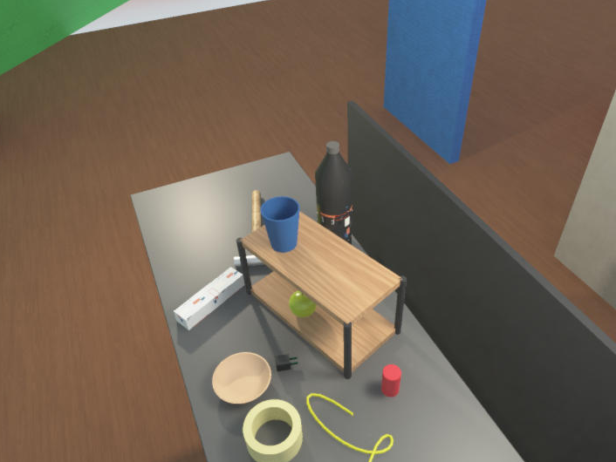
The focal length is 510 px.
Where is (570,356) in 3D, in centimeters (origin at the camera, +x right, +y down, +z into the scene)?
(54.4, 26.2, 105.1)

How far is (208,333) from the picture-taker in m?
1.17

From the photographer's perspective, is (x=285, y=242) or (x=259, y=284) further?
(x=259, y=284)

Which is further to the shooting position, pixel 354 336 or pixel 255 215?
pixel 255 215

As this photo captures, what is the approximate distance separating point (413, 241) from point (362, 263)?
1.763 feet

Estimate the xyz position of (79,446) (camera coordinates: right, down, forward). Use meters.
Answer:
(-0.790, 0.748, 1.802)

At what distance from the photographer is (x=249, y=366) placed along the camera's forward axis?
109.4 centimetres

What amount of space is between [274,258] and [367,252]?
90.5cm

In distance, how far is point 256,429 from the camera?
98.8cm

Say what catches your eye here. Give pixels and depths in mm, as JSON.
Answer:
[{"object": "cylinder", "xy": [391, 380], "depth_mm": 987}, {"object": "bottle", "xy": [334, 193], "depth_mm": 1201}, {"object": "plug", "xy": [284, 362], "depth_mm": 1071}]

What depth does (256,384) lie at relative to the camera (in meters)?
1.06

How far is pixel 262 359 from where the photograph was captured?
3.554ft

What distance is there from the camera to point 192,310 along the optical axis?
1178mm

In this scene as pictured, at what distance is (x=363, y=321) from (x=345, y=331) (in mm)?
204

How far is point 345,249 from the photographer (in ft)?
3.62

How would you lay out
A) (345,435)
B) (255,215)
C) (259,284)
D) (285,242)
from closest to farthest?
(345,435)
(285,242)
(259,284)
(255,215)

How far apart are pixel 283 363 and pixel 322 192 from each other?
0.40 m

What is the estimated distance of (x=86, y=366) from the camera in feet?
6.72
